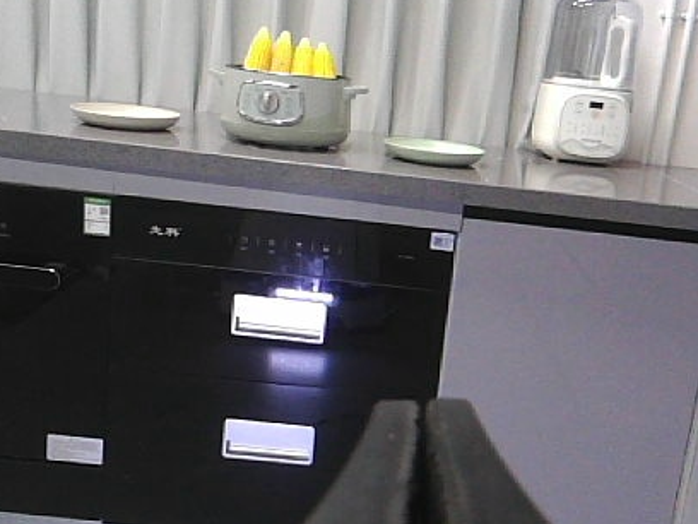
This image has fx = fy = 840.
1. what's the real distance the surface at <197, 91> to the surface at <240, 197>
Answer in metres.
Straight line: 0.698 metres.
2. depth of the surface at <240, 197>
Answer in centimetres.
146.6 centimetres from the camera.
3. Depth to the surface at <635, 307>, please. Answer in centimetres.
About 145.6 centimetres.
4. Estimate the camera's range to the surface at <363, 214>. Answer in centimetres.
I'd estimate 145.9 centimetres.
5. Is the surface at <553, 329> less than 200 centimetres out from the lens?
yes
